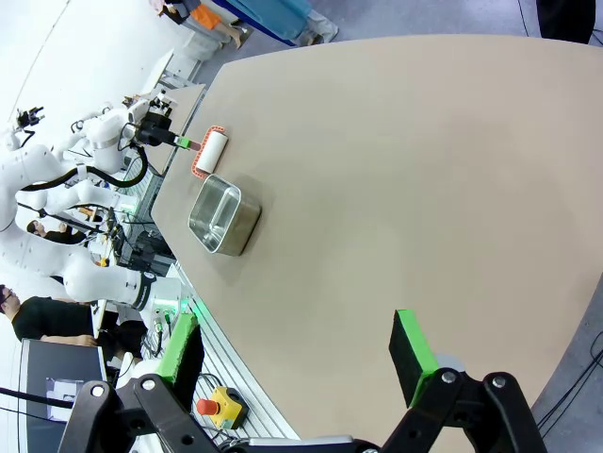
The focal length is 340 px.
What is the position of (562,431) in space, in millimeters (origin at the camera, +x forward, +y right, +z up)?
(668, 763, -582)

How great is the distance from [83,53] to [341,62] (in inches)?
204.66

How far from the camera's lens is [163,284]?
104.5 cm

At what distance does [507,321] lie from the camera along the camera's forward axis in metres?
0.277

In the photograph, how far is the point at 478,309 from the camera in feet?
0.993

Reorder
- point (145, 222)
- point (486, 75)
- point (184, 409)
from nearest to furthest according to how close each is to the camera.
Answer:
1. point (184, 409)
2. point (486, 75)
3. point (145, 222)

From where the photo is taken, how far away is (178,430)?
2.96 inches

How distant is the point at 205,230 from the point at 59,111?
16.232ft

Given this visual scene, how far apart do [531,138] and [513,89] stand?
0.248ft

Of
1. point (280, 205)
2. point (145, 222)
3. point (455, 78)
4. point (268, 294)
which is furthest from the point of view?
point (145, 222)

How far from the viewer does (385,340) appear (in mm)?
366

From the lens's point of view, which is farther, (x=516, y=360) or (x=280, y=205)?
(x=280, y=205)

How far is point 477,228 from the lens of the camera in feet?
1.077

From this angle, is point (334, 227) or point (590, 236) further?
point (334, 227)

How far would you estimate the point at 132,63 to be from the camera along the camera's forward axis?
14.393 ft

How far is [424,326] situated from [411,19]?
77.76 inches

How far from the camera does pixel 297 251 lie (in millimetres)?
519

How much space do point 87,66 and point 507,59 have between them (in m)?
5.475

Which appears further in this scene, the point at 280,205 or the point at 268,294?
the point at 280,205

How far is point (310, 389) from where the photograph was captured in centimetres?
41.9

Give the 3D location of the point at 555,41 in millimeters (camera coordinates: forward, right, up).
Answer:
(295, 318, 240)

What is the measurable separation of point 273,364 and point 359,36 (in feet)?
7.149

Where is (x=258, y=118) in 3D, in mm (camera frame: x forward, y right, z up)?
(757, -101, 265)
